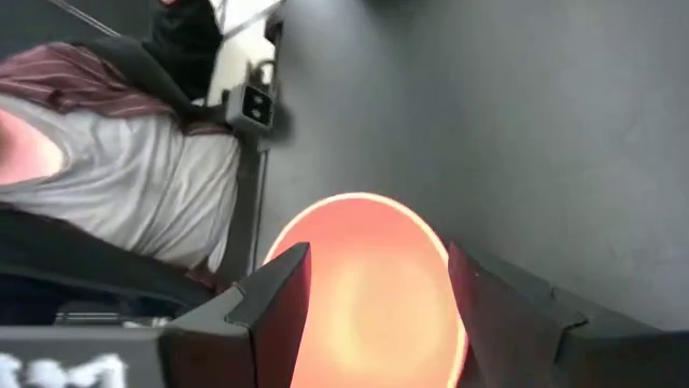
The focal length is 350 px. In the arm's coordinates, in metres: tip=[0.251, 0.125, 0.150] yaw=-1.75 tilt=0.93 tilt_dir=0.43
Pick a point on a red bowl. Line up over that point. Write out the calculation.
Red bowl: pixel (366, 291)
Spot straight below the gripper: (501, 290)
Gap right in the image ≈ -0.090 m
Gap up in the image ≈ 0.003 m
Image right, in the arm's axes = (cos(yaw), sin(yaw)) = (cos(-1.75), sin(-1.75)) = (-0.178, -0.984)
Image up, in the arm's axes = (-sin(yaw), cos(yaw)) = (0.984, -0.178)
Move = gap right × image right + gap up × image up = -0.090 × (-0.178, -0.984) + 0.003 × (0.984, -0.178) = (0.019, 0.088) m
Goal = tip + move = (0.251, 0.125) + (0.019, 0.088) = (0.270, 0.213) m
Distance to move = √(0.019² + 0.088²) = 0.090 m
Already lined up (within 0.02 m)? 0.090 ≥ 0.02, so no
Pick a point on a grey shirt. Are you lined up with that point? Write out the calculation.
Grey shirt: pixel (141, 184)
Spot straight below the gripper: (501, 290)
Gap right in the image ≈ -0.365 m
Gap up in the image ≈ 0.134 m
Image right, in the arm's axes = (cos(yaw), sin(yaw)) = (cos(-1.75), sin(-1.75)) = (-0.178, -0.984)
Image up, in the arm's axes = (-sin(yaw), cos(yaw)) = (0.984, -0.178)
Move = gap right × image right + gap up × image up = -0.365 × (-0.178, -0.984) + 0.134 × (0.984, -0.178) = (0.197, 0.335) m
Goal = tip + move = (0.251, 0.125) + (0.197, 0.335) = (0.448, 0.460) m
Distance to move = √(0.197² + 0.335²) = 0.389 m
Lined up (within 0.02 m)? 0.389 ≥ 0.02, so no
